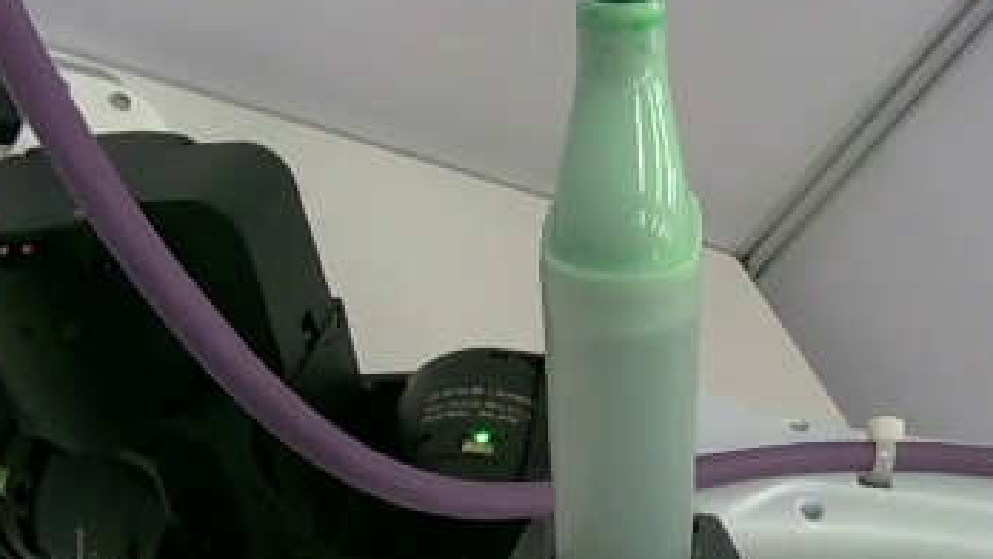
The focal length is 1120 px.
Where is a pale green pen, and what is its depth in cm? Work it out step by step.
Pixel: (623, 426)
Edge pixels: (549, 387), (697, 387)
Size in pixels = 697 - 549 = 148 px
Physical size ≈ 1.4 cm
Depth = focal length * physical size / size in pixels = 1120 * 1.4 / 148 = 10.6 cm
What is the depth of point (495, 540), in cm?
24.4
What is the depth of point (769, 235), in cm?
111.4
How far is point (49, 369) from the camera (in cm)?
22.8
